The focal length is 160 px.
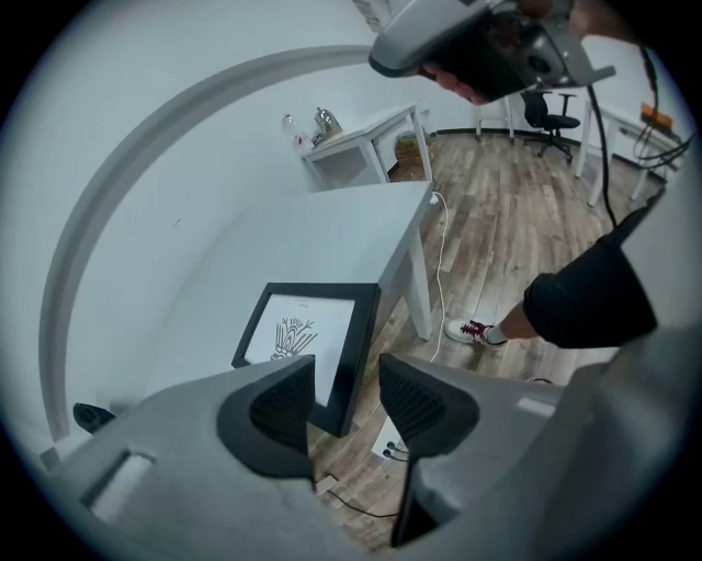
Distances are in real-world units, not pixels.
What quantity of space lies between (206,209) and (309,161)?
0.748 meters

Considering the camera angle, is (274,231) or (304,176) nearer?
(274,231)

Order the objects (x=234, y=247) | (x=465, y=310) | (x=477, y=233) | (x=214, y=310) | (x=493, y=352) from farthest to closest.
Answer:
1. (x=477, y=233)
2. (x=465, y=310)
3. (x=493, y=352)
4. (x=234, y=247)
5. (x=214, y=310)

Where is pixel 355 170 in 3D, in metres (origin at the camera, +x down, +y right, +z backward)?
(-1.030, 0.033, -1.398)

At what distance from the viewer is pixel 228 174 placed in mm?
736

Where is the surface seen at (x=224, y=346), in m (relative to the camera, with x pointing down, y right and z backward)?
(0.116, -0.219, -0.231)

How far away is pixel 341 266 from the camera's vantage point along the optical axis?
201 mm

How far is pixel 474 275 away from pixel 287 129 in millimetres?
1489

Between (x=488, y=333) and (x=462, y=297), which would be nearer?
(x=488, y=333)

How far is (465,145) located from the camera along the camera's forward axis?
5.245ft

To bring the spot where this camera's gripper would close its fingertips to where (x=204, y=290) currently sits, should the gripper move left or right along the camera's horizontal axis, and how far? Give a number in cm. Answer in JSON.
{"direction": "left", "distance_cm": 49.2}

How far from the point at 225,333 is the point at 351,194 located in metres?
0.348

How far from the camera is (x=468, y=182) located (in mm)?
1186

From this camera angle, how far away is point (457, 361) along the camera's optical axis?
608 mm

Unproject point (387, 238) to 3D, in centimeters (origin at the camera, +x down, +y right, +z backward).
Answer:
(-5.0, 4.3, -19.5)

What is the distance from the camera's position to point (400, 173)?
1.712 metres

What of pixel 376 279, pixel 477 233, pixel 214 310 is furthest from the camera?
pixel 477 233

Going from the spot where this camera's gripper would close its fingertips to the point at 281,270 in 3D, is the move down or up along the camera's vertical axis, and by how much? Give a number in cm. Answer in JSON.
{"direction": "up", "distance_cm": 6.9}

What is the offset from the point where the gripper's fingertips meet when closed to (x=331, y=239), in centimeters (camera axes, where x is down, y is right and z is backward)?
(-11.3, -3.9, -13.3)

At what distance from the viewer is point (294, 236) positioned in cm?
30.8

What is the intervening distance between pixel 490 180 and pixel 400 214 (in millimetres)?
1667

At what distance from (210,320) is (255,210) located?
52.6 cm

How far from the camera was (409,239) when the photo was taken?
20.0 cm

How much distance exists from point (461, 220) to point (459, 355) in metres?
0.897

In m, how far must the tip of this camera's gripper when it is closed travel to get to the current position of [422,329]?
0.599

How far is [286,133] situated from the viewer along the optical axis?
0.867 m
